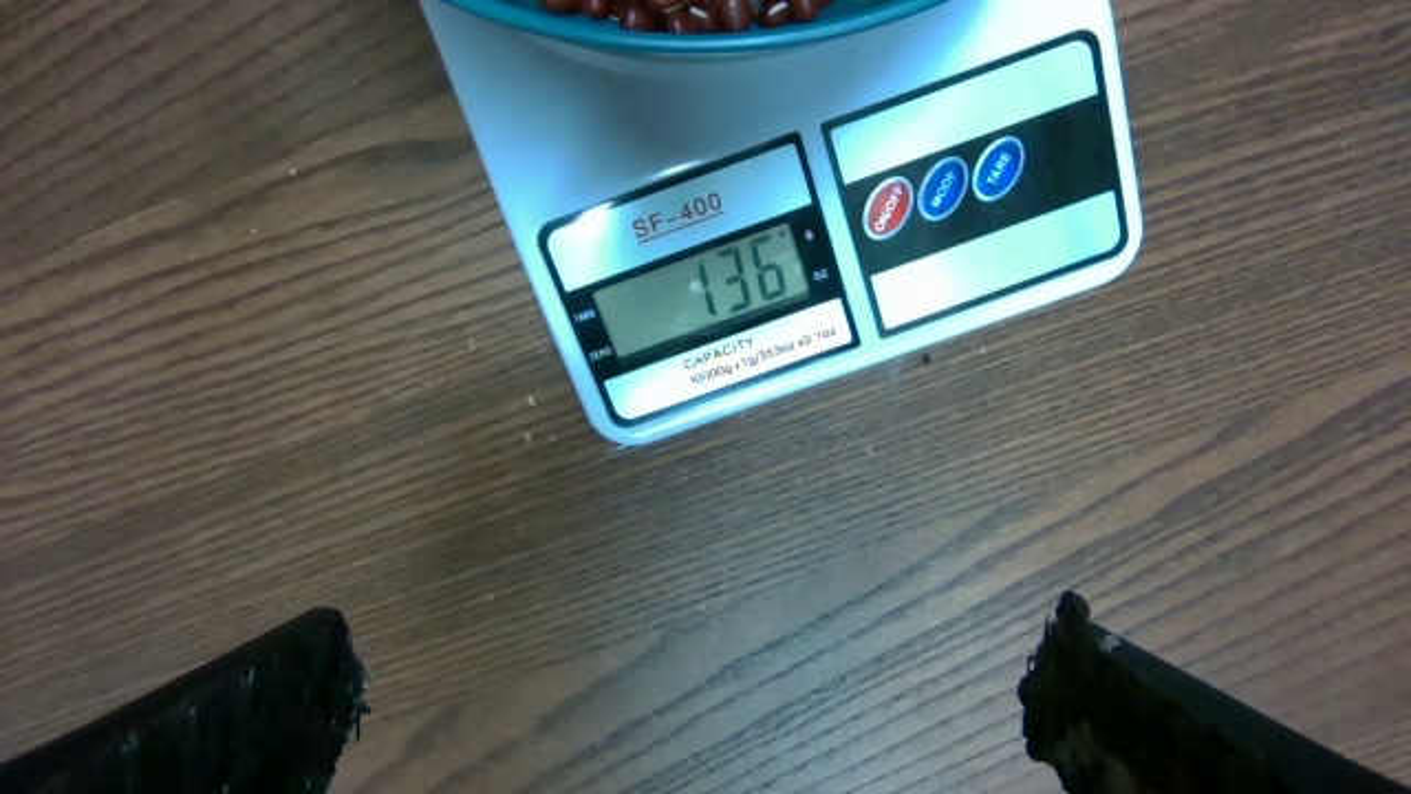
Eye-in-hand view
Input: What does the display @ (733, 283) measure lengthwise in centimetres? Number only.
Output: 5
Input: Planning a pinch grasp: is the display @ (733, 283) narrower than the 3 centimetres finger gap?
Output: Yes
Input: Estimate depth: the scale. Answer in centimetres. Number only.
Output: 18
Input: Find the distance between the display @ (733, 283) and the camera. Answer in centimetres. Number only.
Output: 18
